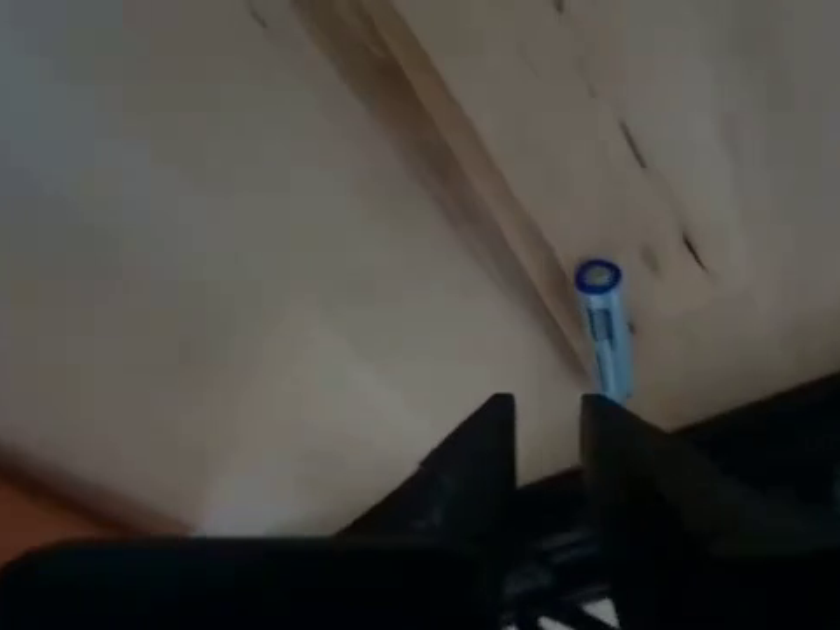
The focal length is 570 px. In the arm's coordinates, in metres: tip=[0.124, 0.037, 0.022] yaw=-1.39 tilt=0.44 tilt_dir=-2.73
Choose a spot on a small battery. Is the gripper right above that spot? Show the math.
Small battery: at (597, 272)
Where the gripper would land: (524, 296)
Offset right in the image ≈ 0.017 m
Offset up in the image ≈ 0.006 m
Image right, in the arm's axes = (cos(yaw), sin(yaw)) = (cos(-1.39), sin(-1.39)) = (0.180, -0.984)
Image up, in the arm's axes = (-sin(yaw), cos(yaw)) = (0.984, 0.180)
Move = offset right × image right + offset up × image up = 0.017 × (0.180, -0.984) + 0.006 × (0.984, 0.180) = (0.009, -0.016) m
New position = tip + move = (0.124, 0.037) + (0.009, -0.016) = (0.133, 0.021) m
Length of the move = √(0.009² + (-0.016)²) = 0.018 m
Lined up (within 0.02 m)? 0.018 < 0.02, so yes
